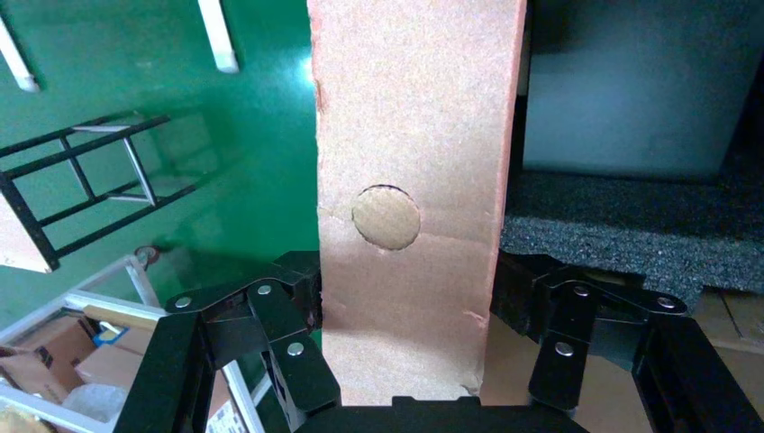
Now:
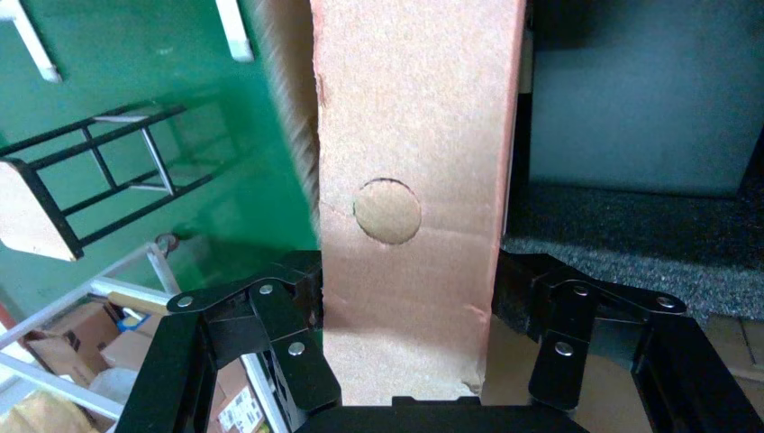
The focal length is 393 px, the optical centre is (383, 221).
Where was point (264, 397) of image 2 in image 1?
[247, 411]
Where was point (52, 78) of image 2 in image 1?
[29, 87]
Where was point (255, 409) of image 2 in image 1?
[237, 424]
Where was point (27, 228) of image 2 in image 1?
[1, 240]
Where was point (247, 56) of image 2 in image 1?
[232, 67]
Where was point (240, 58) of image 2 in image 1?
[225, 69]
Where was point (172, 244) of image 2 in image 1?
[152, 257]
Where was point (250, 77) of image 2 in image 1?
[234, 88]
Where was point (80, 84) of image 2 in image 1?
[59, 94]
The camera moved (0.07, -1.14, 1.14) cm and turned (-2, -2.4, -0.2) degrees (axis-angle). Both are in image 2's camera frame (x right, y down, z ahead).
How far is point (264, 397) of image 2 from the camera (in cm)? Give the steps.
Same point in image 1: (247, 411)
Lens distortion: small
Corrected for the turn = (247, 411) rotated by (2, 2.4, 0.2) degrees = (267, 392)
Parallax in y = 392 - 397 = -5 px, too small to triangulate
Depth by eye ≈ 131.4 cm
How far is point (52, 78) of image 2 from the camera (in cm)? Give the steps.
Same point in image 1: (29, 87)
Lens distortion: small
Corrected for the turn = (29, 87) rotated by (2, 2.4, 0.2) degrees = (54, 75)
Parallax in y = 75 - 78 = -3 px, too small to triangulate
Depth by eye ≈ 150.8 cm
